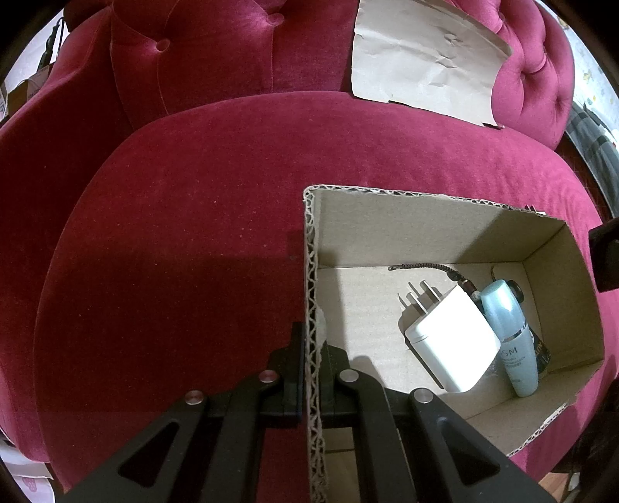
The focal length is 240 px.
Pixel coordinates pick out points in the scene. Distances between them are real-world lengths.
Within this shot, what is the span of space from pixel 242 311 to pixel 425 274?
121 mm

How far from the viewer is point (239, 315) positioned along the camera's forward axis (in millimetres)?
135

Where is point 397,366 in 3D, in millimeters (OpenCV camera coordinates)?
(53, 57, 120)

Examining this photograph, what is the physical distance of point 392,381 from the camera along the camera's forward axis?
0.116 meters

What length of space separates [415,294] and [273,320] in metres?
0.090

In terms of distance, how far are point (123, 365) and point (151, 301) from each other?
0.052m

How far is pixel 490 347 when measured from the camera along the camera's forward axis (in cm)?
9.9

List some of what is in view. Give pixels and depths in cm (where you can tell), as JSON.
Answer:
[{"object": "braided cable", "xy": [435, 266]}, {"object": "large white charger", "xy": [451, 341], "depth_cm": 10.3}, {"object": "pale blue bottle", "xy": [511, 337]}, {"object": "open cardboard box", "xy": [387, 224], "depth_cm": 11.0}, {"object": "crumpled brown paper sheet", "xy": [426, 58]}]

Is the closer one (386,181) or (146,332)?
(146,332)

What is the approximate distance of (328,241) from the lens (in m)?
0.123

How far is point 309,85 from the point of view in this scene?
0.969 ft

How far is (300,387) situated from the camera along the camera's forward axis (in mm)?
75

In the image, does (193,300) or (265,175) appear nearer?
(193,300)

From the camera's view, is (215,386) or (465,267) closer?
(215,386)

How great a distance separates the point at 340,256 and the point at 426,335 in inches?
2.59

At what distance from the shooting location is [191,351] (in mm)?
124

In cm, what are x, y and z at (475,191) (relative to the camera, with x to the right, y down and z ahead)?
(17.6, -7.8, 19.0)

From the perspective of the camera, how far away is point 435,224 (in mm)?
109
